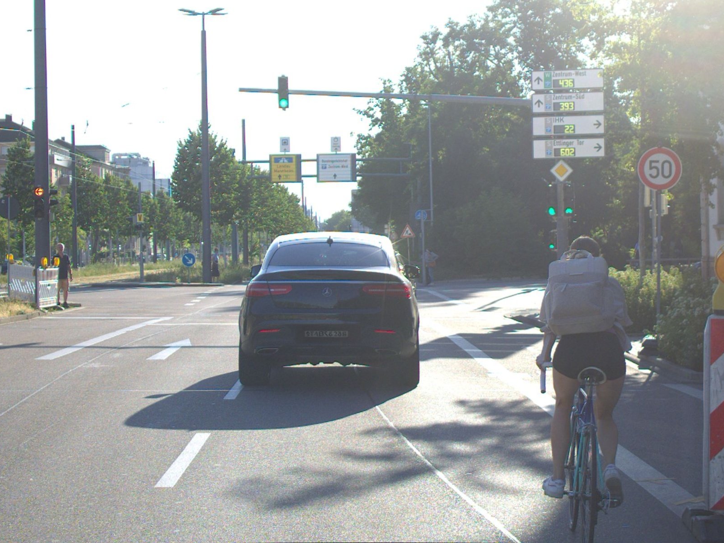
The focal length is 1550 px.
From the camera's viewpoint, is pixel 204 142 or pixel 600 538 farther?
pixel 204 142

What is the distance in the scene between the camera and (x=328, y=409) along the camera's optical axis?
49.6 feet

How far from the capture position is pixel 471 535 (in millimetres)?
8362

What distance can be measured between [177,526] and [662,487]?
3368 millimetres

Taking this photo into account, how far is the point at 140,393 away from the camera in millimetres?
16595

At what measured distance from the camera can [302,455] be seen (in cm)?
1169

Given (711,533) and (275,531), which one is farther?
(275,531)

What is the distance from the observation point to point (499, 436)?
12.8 metres

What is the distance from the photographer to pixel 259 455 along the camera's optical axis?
1164 centimetres

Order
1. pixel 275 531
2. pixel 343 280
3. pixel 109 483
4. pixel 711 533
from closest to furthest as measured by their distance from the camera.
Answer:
1. pixel 711 533
2. pixel 275 531
3. pixel 109 483
4. pixel 343 280

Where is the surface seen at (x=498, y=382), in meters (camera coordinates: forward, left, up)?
(18.30, -1.61, -1.30)

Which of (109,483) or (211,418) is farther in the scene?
(211,418)

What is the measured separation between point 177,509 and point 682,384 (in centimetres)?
1040

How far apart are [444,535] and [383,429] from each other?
4877mm

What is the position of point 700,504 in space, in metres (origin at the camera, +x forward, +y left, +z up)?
(9.48, -2.07, -1.41)

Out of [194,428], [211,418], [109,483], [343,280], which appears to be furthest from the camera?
[343,280]

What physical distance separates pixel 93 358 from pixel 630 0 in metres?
12.2

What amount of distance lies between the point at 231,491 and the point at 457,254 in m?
66.5

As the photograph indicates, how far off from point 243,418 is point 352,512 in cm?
526

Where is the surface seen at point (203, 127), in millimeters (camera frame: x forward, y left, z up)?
(76688, 7821, 7053)

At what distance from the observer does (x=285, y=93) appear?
39.8m

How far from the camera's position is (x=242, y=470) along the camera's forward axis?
1083cm

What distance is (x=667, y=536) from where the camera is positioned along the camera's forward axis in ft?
27.3
